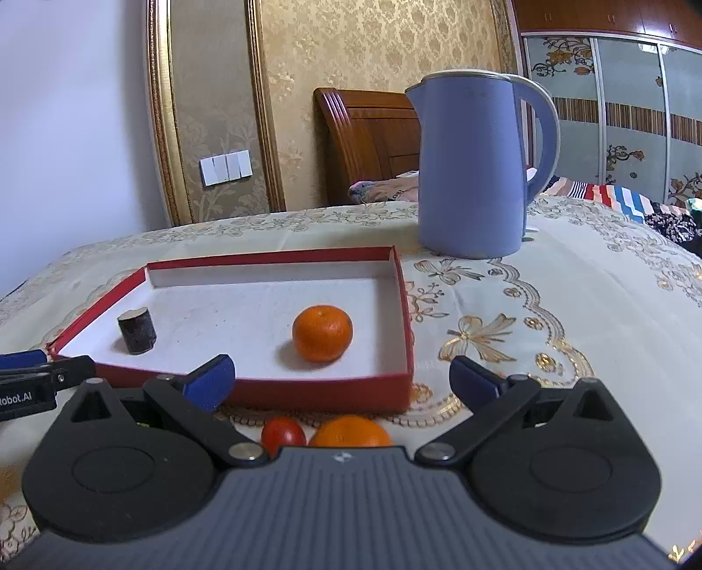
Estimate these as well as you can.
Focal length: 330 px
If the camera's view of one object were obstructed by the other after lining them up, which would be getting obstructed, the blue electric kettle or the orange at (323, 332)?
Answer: the blue electric kettle
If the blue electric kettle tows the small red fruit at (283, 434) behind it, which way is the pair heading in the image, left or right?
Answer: right
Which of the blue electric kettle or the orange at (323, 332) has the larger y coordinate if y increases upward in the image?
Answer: the blue electric kettle
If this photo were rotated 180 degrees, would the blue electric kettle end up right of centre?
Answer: no
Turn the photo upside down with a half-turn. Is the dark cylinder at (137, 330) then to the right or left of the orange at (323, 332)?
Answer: right
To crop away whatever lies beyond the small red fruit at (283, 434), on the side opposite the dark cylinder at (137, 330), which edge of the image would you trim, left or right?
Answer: right
